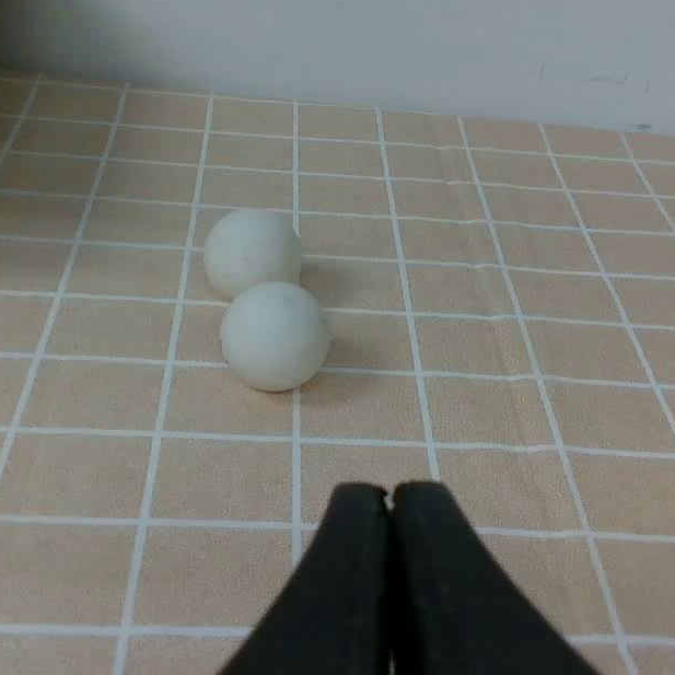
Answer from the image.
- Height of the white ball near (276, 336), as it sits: 3.8cm.
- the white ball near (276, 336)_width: 3.8cm.
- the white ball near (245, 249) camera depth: 38.8cm.
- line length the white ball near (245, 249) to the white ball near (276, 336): 5.4cm.
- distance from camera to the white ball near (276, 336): 34.8cm.
